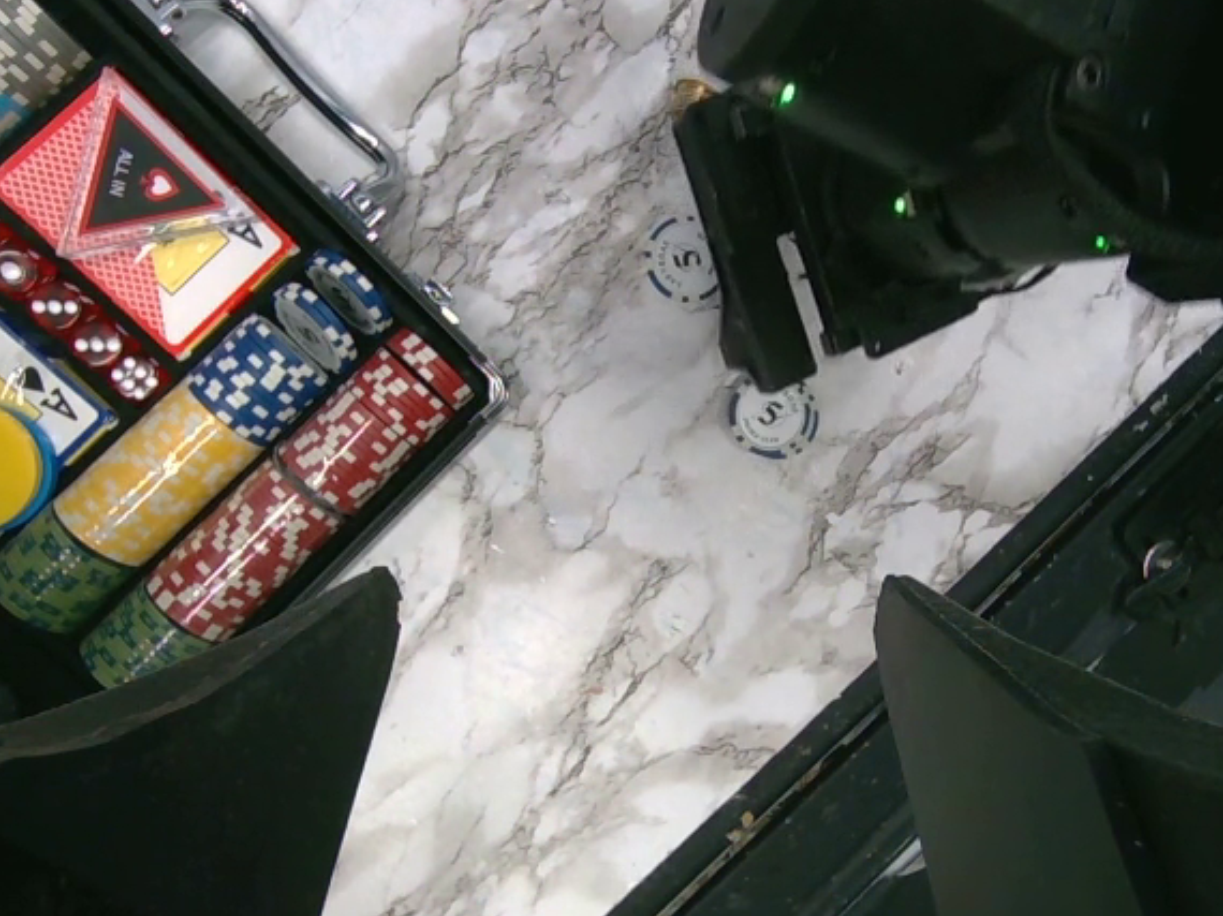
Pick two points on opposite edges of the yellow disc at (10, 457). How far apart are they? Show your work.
Real size ≈ 4.0 cm
Endpoints: (10, 415), (10, 522)
Apparent size = 522 - 415 = 107 px
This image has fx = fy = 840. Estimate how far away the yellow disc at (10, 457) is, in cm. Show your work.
Distance = focal length × real size / apparent size = 840 × 4.0 / 107 = 31.4 cm
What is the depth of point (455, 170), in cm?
37.3
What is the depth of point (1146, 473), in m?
0.458
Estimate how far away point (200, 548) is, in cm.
32.3
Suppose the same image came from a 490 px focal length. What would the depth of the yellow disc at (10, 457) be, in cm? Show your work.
Distance = focal length × real size / apparent size = 490 × 4.0 / 107 = 18.3 cm
